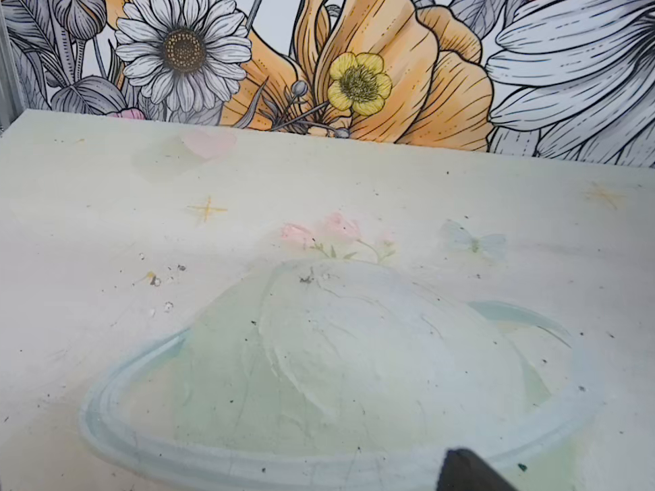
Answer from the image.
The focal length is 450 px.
Need the closer of the surface at <463, 369> and the surface at <207, 385> to the camera. Reply in plain English. Answer: Of the surface at <463, 369> and the surface at <207, 385>, the shallower in depth is the surface at <207, 385>.
Identify the one closer to the camera: the surface at <563, 98> or the surface at <243, 388>. Reply in plain English. Answer: Of the surface at <563, 98> and the surface at <243, 388>, the camera is closer to the surface at <243, 388>.
Can you tell me whether the surface at <136, 291> or the surface at <131, 427> is closer to the camera? Reply in plain English. Answer: Comparing the surface at <136, 291> with the surface at <131, 427>, the nearer to the camera is the surface at <131, 427>.
Tell me the distance between the surface at <207, 385> and the surface at <463, 369>. Reply in plain English. Answer: The distance separating the surface at <207, 385> and the surface at <463, 369> is roughly 14.0cm.
Compute the depth of the surface at <228, 452> in camera coordinates. Reply in plain English. Answer: The surface at <228, 452> lies at roughly 20.9cm from the camera.
how far between the surface at <136, 291> and the surface at <131, 427>
Reply in plain English. Answer: The segment joining the surface at <136, 291> and the surface at <131, 427> has a length of 8.3cm.
Measure the surface at <563, 98> to the surface at <243, 388>, straight line. Reply in plain English. Answer: In the real scene, the surface at <563, 98> and the surface at <243, 388> are separated by 39.4cm, point to point.
